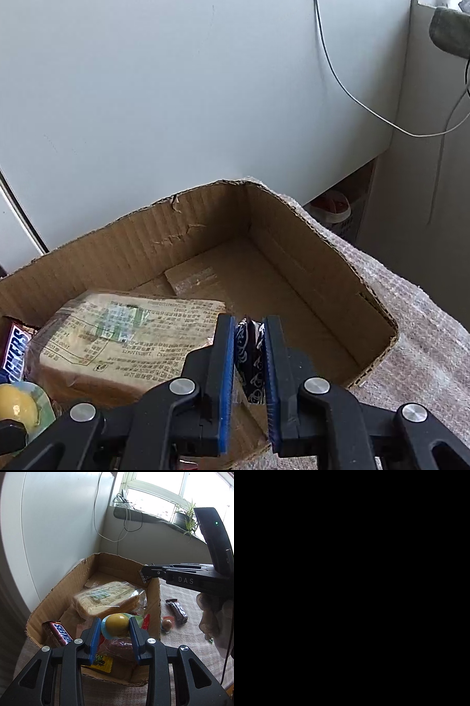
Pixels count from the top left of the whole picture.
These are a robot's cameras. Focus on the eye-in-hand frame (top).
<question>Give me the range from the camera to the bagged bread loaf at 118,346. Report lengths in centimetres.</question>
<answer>15.8 cm.</answer>
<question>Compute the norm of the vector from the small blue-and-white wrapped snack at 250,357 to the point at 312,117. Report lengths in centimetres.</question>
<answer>35.7 cm.</answer>
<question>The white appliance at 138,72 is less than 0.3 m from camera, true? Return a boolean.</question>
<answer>True</answer>
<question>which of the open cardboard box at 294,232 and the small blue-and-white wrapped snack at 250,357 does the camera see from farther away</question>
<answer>The open cardboard box.</answer>
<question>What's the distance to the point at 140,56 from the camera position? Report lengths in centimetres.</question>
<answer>21.6 cm.</answer>
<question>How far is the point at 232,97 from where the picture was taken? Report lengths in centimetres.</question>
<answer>29.7 cm.</answer>
